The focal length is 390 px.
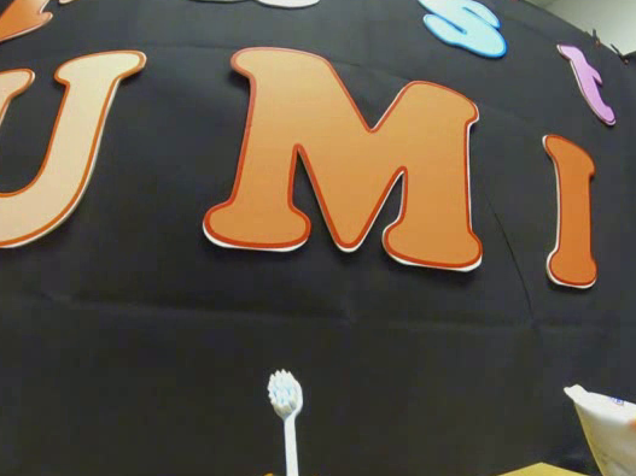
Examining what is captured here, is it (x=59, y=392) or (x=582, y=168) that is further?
(x=582, y=168)

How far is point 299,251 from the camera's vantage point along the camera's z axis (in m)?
0.46

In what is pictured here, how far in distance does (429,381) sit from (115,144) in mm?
539

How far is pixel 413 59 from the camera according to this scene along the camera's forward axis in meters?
0.58

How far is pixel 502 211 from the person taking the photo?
1.841ft

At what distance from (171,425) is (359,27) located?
73.1 cm

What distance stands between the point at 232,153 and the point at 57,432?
1.459ft

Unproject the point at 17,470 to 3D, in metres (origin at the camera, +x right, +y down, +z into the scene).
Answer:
(-0.391, 0.316, 0.293)

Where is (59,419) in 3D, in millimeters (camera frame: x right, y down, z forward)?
(-308, 229, 332)

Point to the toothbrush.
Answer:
(287, 433)

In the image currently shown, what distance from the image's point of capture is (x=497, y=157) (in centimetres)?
57.9

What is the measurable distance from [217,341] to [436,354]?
29.1 centimetres

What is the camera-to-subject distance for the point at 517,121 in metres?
0.62

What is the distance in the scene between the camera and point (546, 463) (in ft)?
1.71

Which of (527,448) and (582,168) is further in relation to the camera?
(582,168)

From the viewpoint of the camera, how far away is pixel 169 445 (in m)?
0.36

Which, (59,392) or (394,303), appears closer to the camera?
(59,392)

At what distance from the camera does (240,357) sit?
1.351 feet
